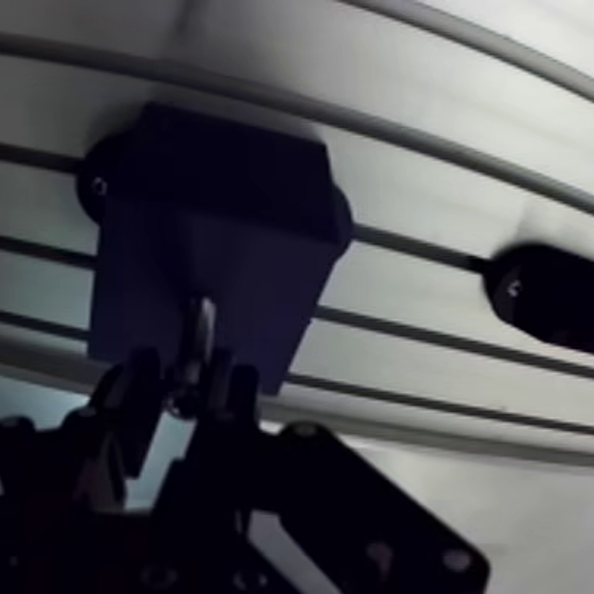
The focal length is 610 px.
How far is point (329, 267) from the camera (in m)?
0.193
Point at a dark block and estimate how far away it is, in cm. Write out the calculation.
Position in the image: (225, 215)
Opposite edges: (102, 227), (328, 271)
Apparent size = √((328 − 102)² + (271 − 227)²) = 230 px
Actual size ≈ 7.3 cm
Depth = focal length × actual size / apparent size = 610 × 7.3 / 230 = 19.4 cm
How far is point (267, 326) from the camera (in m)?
0.208
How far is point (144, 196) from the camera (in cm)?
17.6
